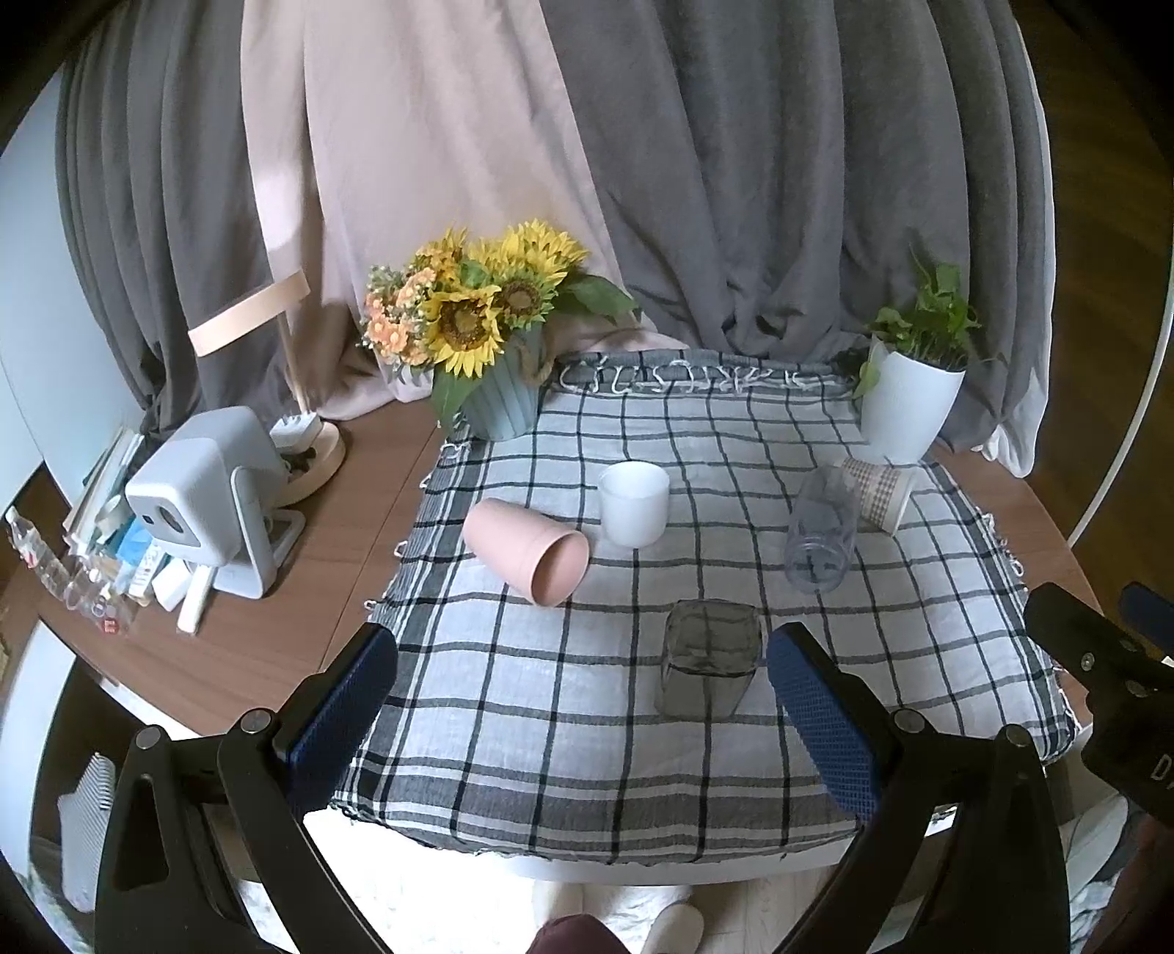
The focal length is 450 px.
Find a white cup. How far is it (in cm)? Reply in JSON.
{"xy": [633, 501], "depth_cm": 39.1}
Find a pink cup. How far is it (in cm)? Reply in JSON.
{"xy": [527, 549], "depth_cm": 36.0}
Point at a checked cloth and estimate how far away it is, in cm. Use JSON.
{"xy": [588, 705], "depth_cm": 32.2}
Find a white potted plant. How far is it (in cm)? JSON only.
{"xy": [914, 382], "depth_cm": 41.5}
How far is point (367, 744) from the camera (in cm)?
29.6
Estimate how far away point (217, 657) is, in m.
0.355
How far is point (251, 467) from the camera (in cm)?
38.7
